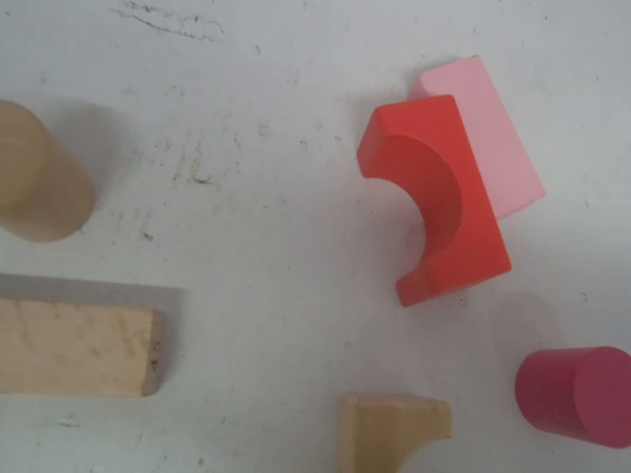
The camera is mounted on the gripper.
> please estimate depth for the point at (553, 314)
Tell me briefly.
Estimated at 14.9 cm.
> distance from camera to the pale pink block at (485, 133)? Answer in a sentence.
I'd say 15.3 cm.
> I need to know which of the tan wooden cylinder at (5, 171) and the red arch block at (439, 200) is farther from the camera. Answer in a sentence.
The red arch block is the farther one.
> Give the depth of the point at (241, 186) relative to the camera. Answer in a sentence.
It's about 14.9 cm away.
